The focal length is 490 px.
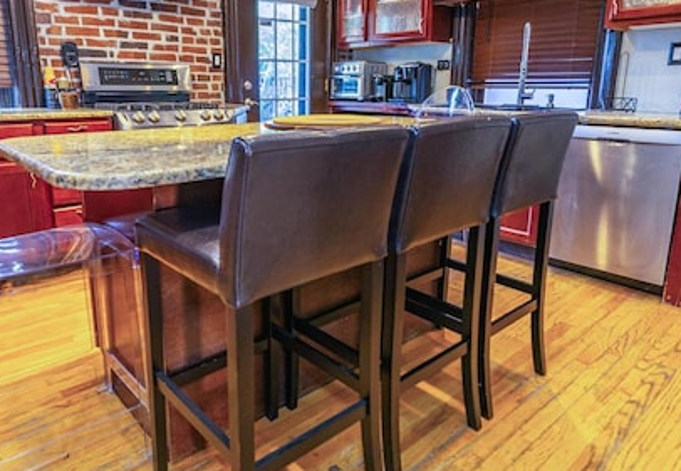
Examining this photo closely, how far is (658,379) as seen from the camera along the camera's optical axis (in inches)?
76.1

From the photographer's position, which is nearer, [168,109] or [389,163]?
[389,163]

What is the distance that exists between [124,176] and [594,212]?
2537 millimetres

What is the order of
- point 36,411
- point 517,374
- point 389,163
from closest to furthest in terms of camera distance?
point 389,163
point 36,411
point 517,374

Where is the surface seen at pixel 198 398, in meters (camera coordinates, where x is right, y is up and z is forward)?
(-0.42, -0.47, 1.43)

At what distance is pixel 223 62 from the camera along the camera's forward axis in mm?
3741

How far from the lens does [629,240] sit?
104 inches

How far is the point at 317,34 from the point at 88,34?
6.77ft

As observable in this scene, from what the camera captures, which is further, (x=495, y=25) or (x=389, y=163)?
(x=495, y=25)

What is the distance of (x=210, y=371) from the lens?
4.44ft

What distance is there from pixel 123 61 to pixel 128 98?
319mm

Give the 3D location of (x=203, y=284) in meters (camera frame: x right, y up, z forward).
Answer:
(-0.28, -0.10, 0.98)

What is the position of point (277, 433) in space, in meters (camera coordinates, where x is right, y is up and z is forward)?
(-0.20, -0.61, 1.56)

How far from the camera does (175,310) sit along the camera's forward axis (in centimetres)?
131

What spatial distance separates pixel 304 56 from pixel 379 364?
12.1ft

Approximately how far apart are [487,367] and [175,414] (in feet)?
3.20

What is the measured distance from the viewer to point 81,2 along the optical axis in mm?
2916

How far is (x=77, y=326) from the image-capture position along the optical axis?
209 cm

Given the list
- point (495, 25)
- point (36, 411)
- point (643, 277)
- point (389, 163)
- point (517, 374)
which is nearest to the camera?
point (389, 163)

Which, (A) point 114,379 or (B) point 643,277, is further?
(B) point 643,277

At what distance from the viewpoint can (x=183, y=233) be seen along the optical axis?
1060mm

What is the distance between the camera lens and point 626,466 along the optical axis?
1.51m

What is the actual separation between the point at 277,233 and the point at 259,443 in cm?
89
